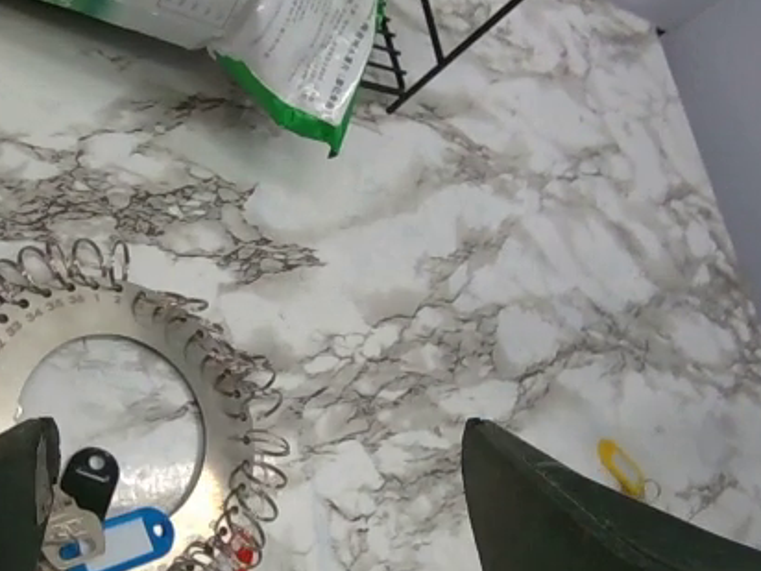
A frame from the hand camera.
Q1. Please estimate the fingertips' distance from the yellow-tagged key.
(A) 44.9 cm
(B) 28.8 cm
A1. A

